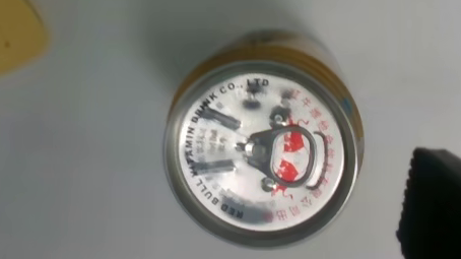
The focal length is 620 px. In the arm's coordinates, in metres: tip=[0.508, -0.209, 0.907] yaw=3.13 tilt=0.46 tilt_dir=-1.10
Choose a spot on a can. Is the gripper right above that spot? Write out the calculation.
Can: pixel (264, 136)
Going straight down, the gripper lands at: (229, 140)
Offset right in the image ≈ 0.011 m
Offset up in the image ≈ 0.001 m
Image right, in the arm's axes = (cos(yaw), sin(yaw)) = (cos(3.13), sin(3.13)) = (-1.000, 0.012)
Image up, in the arm's axes = (-sin(yaw), cos(yaw)) = (-0.012, -1.000)
Move = offset right × image right + offset up × image up = 0.011 × (-1.000, 0.012) + 0.001 × (-0.012, -1.000) = (-0.011, -0.001) m
New position = tip + move = (0.508, -0.209) + (-0.011, -0.001) = (0.497, -0.210) m
Length of the move = √((-0.011)² + (-0.001)²) = 0.011 m
Lined up (within 0.02 m)? 0.011 < 0.02, so yes
